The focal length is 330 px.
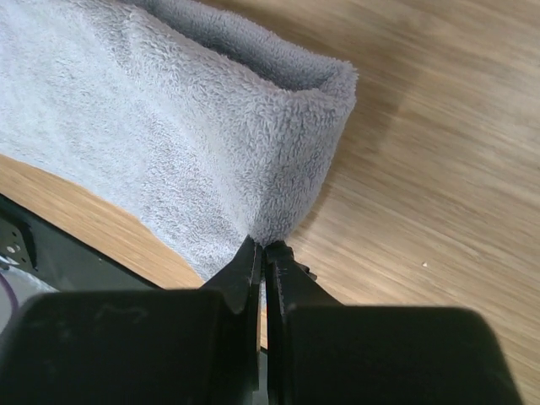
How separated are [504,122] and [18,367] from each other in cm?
14.2

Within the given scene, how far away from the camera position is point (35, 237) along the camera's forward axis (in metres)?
0.314

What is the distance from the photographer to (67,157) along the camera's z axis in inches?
8.43

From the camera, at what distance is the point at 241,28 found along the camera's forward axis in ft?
0.417

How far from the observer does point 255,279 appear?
90 millimetres

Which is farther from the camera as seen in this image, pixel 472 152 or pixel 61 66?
pixel 61 66

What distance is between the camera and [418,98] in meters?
0.122

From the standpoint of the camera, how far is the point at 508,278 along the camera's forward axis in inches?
5.74

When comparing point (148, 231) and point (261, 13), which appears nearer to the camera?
point (261, 13)

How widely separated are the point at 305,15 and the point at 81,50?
0.111 m

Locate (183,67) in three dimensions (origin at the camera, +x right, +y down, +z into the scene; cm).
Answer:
(-3.4, -5.2, 12.6)

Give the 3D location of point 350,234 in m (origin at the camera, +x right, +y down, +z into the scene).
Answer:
(0.040, 0.017, 0.168)

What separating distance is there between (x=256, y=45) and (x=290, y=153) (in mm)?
46

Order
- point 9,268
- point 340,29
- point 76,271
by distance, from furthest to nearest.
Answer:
point 9,268 > point 76,271 > point 340,29

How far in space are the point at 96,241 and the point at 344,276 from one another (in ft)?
0.688

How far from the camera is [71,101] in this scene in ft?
0.610

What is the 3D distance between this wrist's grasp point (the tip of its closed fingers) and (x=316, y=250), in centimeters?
4.4

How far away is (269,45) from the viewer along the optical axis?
126mm

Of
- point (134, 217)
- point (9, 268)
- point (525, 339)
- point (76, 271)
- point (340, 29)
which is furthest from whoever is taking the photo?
point (9, 268)

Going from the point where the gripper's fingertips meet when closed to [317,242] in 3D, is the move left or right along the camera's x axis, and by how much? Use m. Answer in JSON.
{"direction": "right", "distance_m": 0.028}

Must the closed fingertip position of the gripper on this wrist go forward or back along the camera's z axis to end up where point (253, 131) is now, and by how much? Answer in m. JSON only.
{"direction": "back", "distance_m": 0.028}

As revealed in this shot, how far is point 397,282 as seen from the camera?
0.172 m

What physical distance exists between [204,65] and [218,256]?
10.7 cm

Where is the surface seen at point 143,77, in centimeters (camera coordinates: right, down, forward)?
(-5.4, -5.3, 13.9)

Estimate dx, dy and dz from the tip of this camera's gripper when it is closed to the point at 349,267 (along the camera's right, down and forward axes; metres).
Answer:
(0.046, 0.018, 0.031)

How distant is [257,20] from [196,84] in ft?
0.118

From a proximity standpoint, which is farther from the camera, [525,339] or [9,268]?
[9,268]
